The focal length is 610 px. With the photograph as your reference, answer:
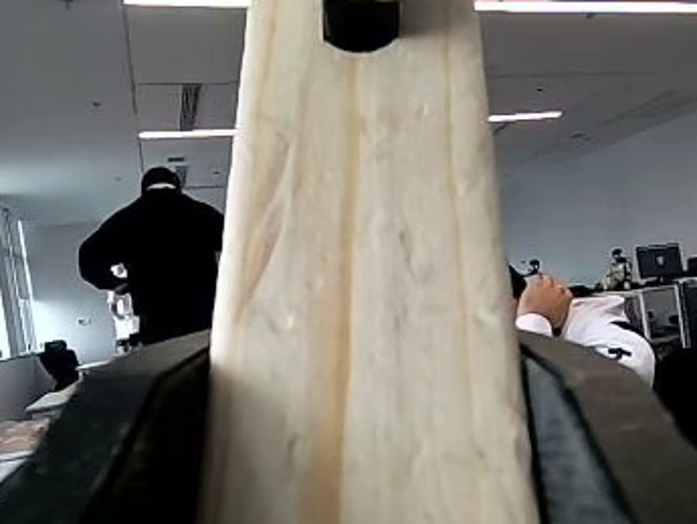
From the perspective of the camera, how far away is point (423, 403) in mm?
74

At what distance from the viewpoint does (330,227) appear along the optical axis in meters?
0.086

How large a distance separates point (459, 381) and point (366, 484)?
0.055 ft

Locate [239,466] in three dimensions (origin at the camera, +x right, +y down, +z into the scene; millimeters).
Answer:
(-13, 25, 72)

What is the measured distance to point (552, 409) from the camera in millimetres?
69

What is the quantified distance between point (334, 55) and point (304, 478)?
0.065m

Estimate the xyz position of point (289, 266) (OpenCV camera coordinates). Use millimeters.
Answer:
(-8, 1, 84)

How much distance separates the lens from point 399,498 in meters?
0.069

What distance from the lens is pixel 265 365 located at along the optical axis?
0.254 ft

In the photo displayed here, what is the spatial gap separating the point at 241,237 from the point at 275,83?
27mm

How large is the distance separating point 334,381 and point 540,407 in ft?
0.083

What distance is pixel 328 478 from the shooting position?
0.071 metres

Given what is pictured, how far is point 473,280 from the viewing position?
0.266 feet

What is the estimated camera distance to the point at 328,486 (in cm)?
7.0

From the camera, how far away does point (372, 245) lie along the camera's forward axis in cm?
8.4

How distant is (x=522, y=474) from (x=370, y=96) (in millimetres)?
59

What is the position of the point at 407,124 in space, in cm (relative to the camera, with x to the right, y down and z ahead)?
(0.9, -2.0, 9.3)

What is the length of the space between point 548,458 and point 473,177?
0.041 m
